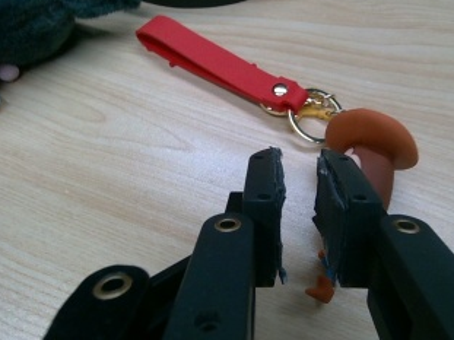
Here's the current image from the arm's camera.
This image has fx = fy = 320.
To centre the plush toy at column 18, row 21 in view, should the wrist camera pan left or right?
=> left
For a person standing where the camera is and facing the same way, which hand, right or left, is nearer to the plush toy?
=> left
